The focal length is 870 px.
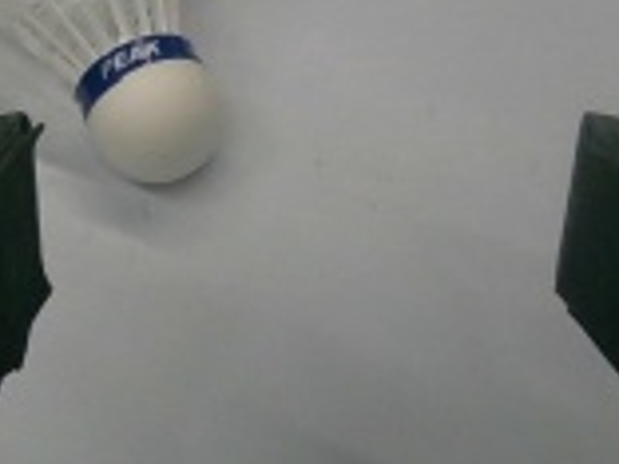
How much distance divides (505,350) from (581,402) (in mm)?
13

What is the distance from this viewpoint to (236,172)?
17.1 centimetres

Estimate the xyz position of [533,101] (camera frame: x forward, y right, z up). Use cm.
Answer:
(17.9, 4.5, 2.7)

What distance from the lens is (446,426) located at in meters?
0.139

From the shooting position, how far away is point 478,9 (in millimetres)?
197

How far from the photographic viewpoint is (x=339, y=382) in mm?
143

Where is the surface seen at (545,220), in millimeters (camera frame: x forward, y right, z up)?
(161, 42, 2)

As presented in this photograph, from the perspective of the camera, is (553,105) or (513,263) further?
(553,105)

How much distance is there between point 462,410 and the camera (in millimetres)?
140

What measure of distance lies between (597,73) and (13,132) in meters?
0.132

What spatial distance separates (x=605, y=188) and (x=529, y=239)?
0.068 meters

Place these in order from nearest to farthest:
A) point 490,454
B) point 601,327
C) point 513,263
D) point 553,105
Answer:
point 601,327, point 490,454, point 513,263, point 553,105

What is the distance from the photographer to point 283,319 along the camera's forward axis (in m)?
0.151

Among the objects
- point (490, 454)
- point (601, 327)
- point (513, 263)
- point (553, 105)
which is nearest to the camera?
point (601, 327)

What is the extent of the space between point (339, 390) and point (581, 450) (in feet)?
0.121

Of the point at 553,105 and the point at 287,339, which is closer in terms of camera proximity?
the point at 287,339

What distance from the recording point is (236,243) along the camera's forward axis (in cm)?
16.1

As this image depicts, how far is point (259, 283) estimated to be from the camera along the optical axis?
0.155m

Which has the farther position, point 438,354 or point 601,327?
point 438,354

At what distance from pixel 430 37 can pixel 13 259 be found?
0.128m

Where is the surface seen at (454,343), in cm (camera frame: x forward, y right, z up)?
(14.7, 2.3, -1.8)

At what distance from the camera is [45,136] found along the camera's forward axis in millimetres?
180
